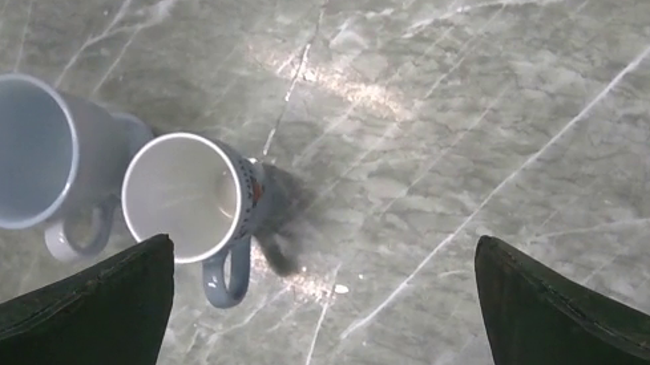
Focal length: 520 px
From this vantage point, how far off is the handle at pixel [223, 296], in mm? 290
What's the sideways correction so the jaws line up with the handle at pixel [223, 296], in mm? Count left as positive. 61
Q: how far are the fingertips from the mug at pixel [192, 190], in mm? 197
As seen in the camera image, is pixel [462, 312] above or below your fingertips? below
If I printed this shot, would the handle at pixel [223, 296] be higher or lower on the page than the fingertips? lower
